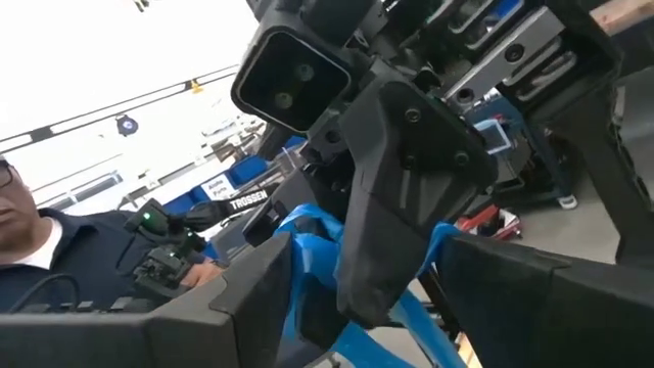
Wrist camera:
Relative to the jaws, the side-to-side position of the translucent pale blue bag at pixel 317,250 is 0.014 m left.
